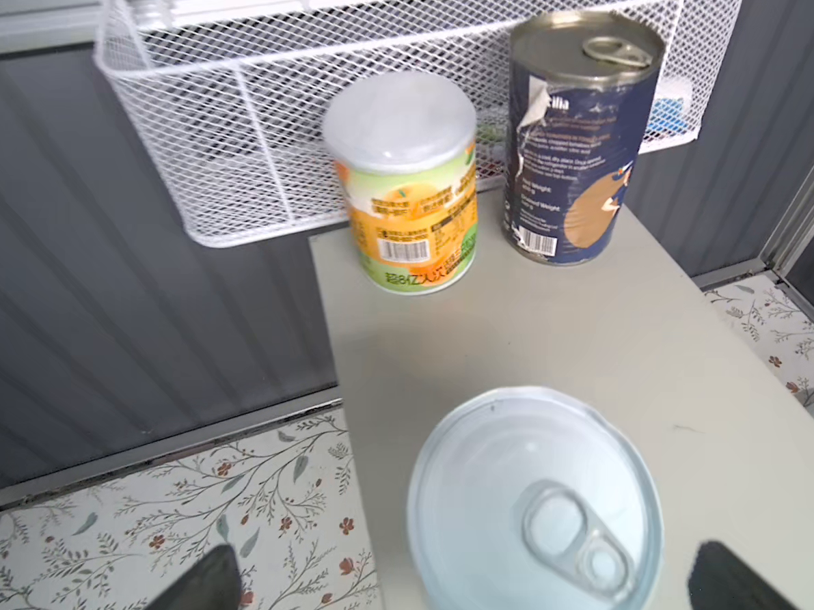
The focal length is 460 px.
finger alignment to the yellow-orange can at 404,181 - 2.5 cm to the left and 4.0 cm up
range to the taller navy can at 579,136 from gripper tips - 18.8 cm
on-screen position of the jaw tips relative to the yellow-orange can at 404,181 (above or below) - below
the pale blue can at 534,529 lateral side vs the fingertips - right
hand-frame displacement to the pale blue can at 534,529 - 2.2 cm to the right, 2.8 cm down and 3.2 cm forward
